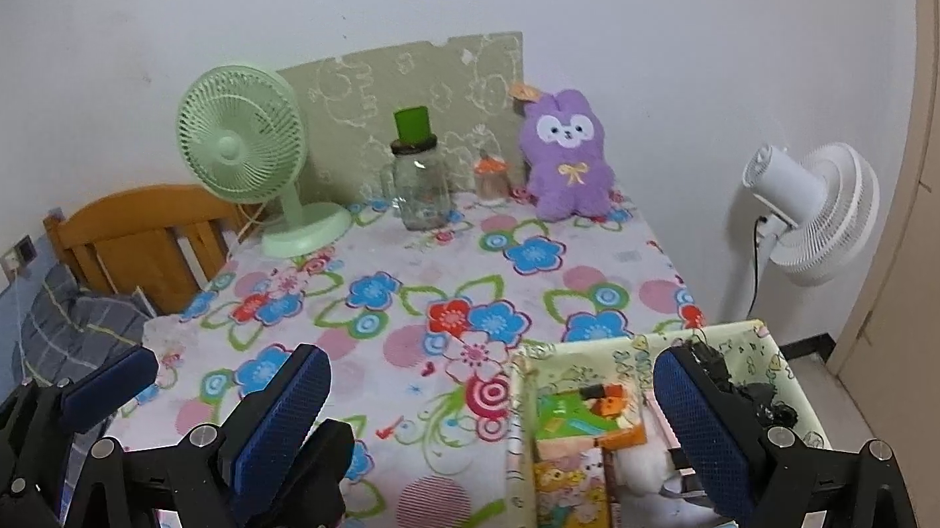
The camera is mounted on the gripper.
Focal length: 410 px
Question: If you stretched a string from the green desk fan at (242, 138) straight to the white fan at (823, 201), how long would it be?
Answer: About 932 mm

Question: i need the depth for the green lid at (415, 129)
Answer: About 571 mm

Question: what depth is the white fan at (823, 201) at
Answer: About 547 mm

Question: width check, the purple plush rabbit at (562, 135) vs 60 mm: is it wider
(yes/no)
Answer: Yes

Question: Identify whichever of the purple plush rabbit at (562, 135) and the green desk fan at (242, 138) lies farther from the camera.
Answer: The purple plush rabbit

